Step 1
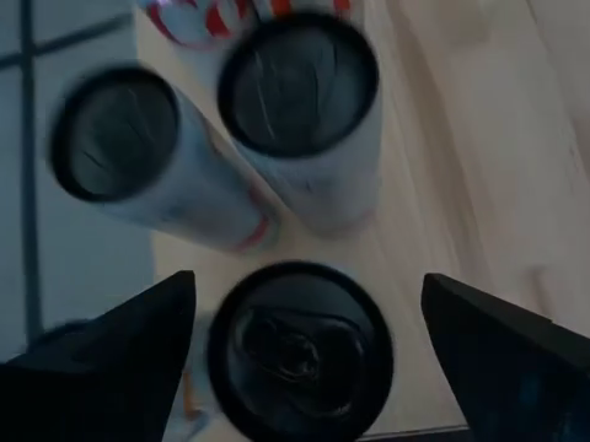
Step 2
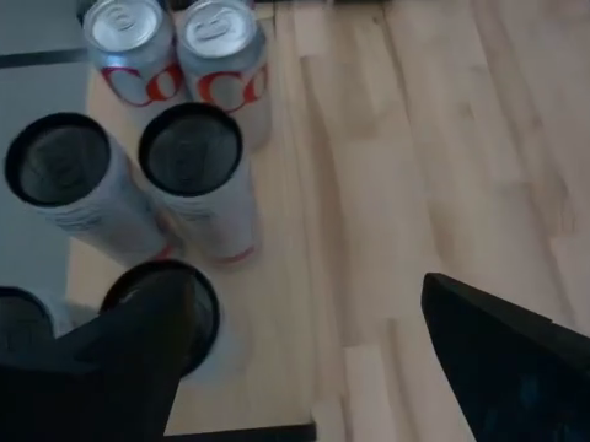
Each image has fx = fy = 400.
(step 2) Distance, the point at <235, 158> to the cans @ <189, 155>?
23 mm.
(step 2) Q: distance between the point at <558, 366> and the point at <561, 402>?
6 mm.
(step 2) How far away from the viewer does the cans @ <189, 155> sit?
202 mm.
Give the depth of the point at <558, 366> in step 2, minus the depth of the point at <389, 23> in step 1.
-395 mm.
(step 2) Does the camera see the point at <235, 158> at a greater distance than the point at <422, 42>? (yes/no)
No.
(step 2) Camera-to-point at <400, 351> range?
454 mm.
